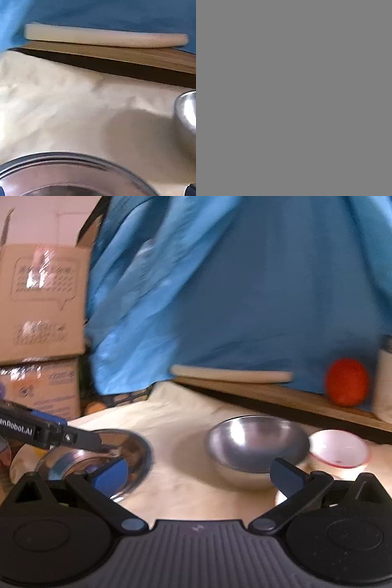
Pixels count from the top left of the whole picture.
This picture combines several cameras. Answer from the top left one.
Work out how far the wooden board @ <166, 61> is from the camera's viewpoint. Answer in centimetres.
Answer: 37.0 centimetres
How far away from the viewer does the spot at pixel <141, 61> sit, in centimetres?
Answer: 37.3 centimetres
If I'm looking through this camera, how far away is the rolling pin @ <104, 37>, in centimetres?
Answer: 36.5 centimetres
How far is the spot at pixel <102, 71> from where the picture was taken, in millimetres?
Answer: 410 millimetres
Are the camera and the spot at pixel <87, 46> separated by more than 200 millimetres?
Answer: yep
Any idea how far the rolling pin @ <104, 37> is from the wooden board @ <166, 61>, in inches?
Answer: 3.5 inches
